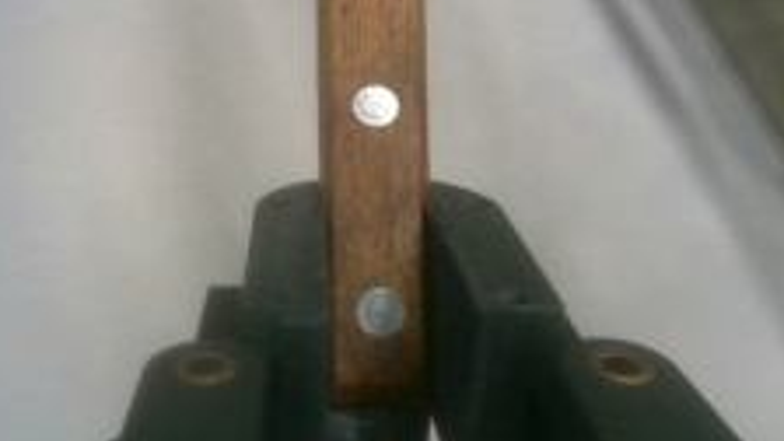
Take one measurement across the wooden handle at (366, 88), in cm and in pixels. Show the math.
Actual size ≈ 1.2 cm
Edge pixels: (320, 89), (425, 88)
Size in the image = √((425 - 320)² + (89 - 88)²) = 105 px
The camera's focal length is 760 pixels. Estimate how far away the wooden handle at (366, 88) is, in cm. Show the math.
Distance = focal length × actual size / size in the image = 760 × 1.2 / 105 = 8.7 cm
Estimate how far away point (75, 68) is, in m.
0.186
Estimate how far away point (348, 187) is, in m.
0.090
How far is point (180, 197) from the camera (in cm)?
17.6
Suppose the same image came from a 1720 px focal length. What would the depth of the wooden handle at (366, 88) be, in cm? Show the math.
Distance = focal length × actual size / size in the image = 1720 × 1.2 / 105 = 19.7 cm
